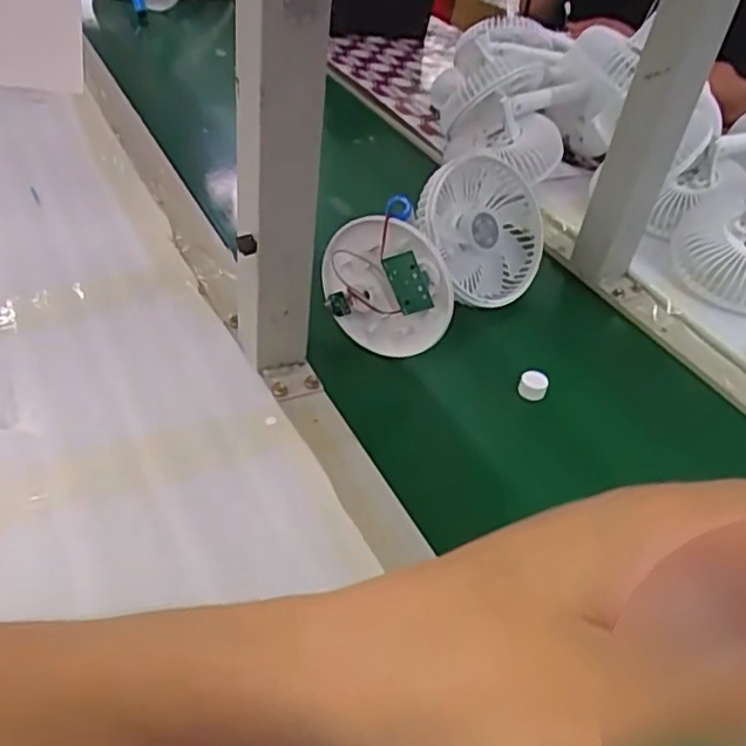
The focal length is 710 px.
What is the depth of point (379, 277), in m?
0.532
